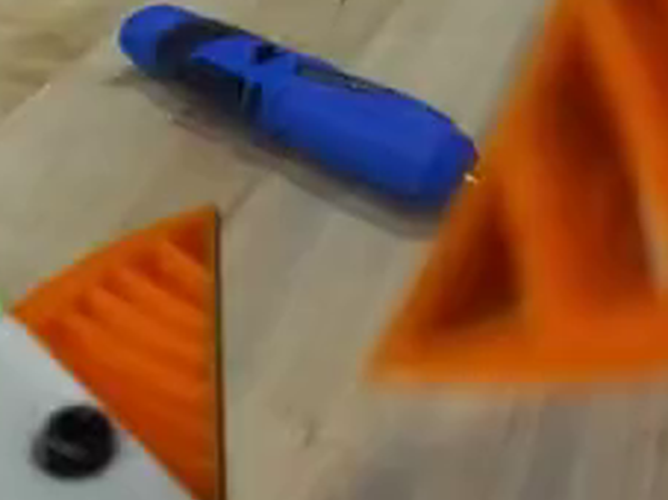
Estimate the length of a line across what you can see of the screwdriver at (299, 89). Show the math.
Real size ~ 4.3 cm
Opposite edges: (278, 142), (313, 57)
Apparent size = sqrt((313 - 278)**2 + (142 - 57)**2) = 92 px
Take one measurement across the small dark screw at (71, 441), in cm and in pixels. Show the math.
Real size ~ 1.0 cm
Opposite edges: (33, 441), (116, 441)
Apparent size = 116 - 33 = 83 px
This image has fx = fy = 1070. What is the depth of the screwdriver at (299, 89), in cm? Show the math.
Depth = focal length * real size / apparent size = 1070 * 4.3 / 92 = 50.0 cm
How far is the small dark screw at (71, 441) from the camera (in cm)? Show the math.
Depth = focal length * real size / apparent size = 1070 * 1.0 / 83 = 12.9 cm
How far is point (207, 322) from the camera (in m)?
0.173
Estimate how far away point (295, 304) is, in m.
0.430
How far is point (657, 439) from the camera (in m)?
0.379
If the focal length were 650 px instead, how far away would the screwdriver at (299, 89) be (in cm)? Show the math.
Depth = focal length * real size / apparent size = 650 * 4.3 / 92 = 30.4 cm
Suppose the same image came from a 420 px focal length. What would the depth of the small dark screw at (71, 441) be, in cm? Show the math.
Depth = focal length * real size / apparent size = 420 * 1.0 / 83 = 5.1 cm
